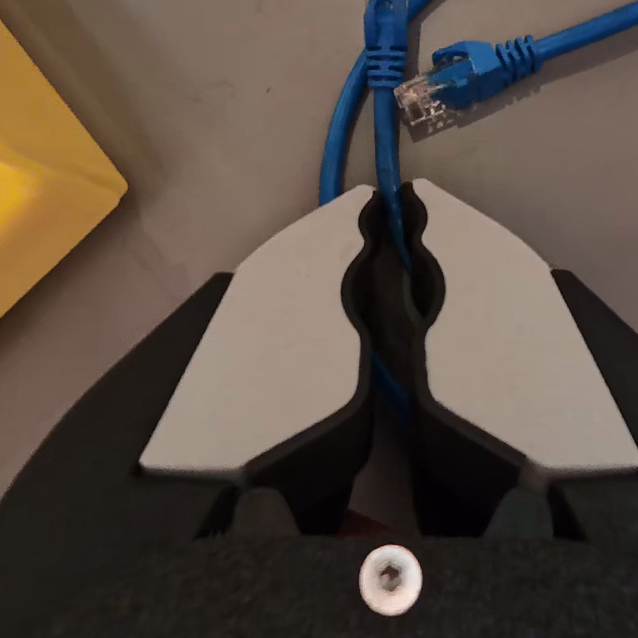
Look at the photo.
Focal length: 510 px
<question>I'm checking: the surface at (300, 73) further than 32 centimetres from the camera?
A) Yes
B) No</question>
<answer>B</answer>
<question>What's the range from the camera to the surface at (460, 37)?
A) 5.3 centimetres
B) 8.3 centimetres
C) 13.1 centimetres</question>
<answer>C</answer>
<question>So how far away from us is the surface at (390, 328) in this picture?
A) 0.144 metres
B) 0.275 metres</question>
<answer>A</answer>
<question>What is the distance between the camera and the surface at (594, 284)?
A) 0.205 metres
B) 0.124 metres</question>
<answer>B</answer>
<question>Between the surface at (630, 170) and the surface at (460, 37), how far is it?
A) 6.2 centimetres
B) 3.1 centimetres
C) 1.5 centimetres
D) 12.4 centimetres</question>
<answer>A</answer>
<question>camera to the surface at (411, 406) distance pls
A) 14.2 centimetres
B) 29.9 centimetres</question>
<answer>A</answer>
